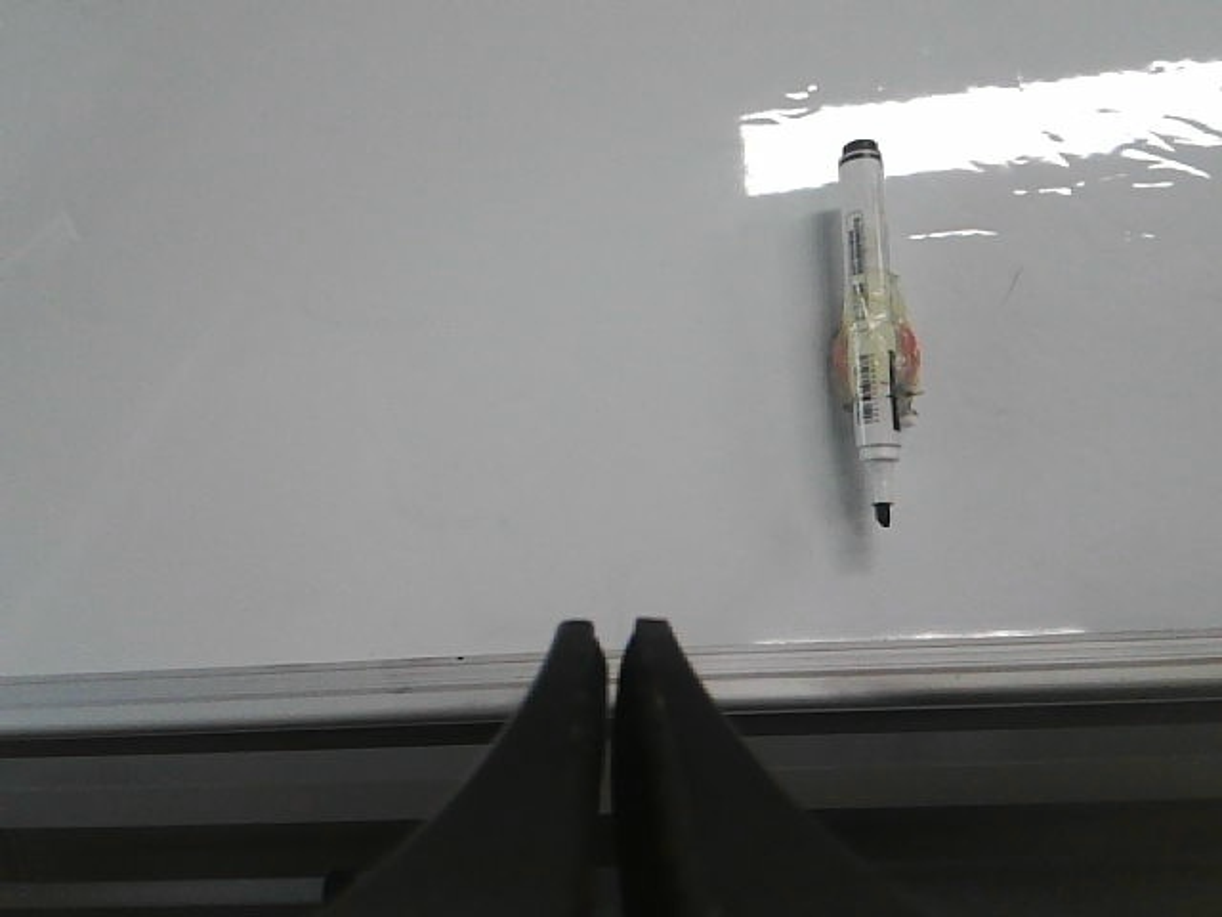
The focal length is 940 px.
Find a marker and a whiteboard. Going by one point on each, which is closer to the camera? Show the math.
Marker: pixel (875, 354), depth ≈ 31.7 cm
Whiteboard: pixel (417, 316), depth ≈ 35.7 cm
Compare the depths: 31.7 < 35.7
Closer to the camera: marker
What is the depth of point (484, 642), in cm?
31.9
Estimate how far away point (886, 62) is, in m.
0.377
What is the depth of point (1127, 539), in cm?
31.6
